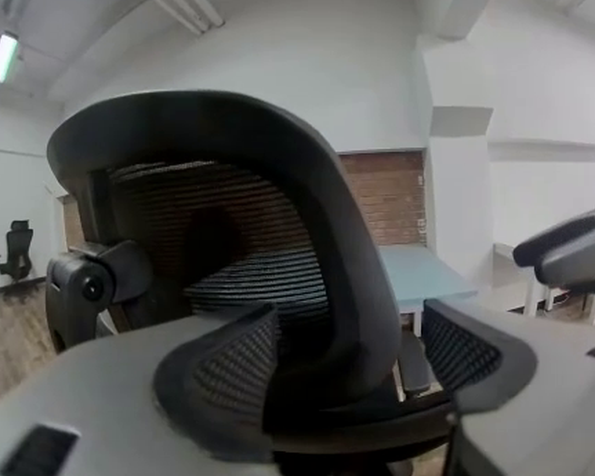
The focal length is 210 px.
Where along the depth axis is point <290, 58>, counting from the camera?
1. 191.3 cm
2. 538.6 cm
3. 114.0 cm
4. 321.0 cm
3.
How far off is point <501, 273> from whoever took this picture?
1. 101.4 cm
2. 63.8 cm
1.
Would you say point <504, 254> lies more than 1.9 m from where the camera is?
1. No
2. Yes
1.
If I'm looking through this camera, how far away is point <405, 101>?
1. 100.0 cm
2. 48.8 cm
1.
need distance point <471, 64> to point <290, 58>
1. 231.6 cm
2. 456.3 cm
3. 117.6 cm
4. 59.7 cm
3.
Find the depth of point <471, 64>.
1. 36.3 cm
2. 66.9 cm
2.
